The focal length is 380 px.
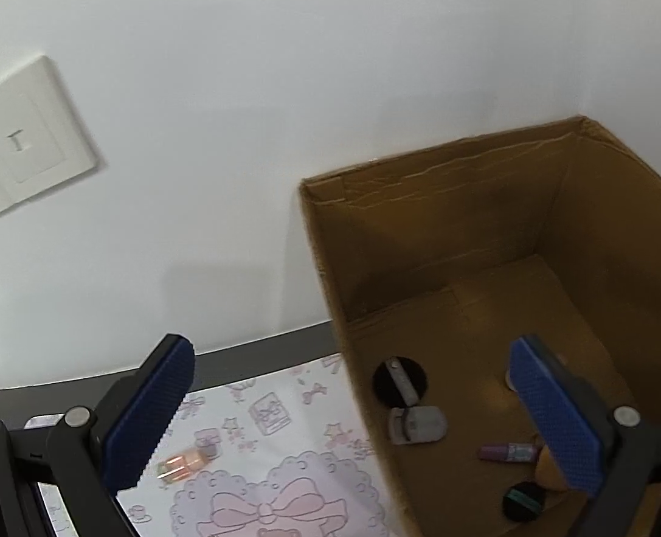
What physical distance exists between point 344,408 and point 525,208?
28.2cm

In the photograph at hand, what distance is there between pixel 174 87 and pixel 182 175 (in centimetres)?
6.5

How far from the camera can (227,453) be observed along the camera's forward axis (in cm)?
36.1

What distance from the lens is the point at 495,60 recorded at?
21.4cm

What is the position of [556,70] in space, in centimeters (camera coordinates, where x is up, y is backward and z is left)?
(15.4, -22.7, -18.0)

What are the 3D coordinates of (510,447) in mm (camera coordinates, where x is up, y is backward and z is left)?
(-172, -290, -162)

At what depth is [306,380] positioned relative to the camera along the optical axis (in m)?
0.400

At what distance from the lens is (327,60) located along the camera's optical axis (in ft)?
0.642

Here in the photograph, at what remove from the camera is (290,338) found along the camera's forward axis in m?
0.433

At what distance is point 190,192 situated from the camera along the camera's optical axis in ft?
0.815

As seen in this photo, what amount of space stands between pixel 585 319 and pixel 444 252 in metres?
0.194

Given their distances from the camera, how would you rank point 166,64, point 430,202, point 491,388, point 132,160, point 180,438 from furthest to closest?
1. point 180,438
2. point 491,388
3. point 430,202
4. point 132,160
5. point 166,64

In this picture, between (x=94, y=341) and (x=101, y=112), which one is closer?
(x=101, y=112)

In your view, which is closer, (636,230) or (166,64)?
(166,64)

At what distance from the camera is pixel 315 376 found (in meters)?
0.401

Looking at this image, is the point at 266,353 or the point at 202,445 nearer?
the point at 202,445

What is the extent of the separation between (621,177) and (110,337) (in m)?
0.542

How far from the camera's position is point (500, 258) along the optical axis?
1.338 feet

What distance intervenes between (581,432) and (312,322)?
380 millimetres

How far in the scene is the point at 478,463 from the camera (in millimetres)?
303

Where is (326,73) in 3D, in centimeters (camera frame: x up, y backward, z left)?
(11.6, -20.3, 0.3)

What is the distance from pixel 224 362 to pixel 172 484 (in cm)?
16.5

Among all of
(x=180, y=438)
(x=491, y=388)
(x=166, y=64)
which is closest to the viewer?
(x=166, y=64)
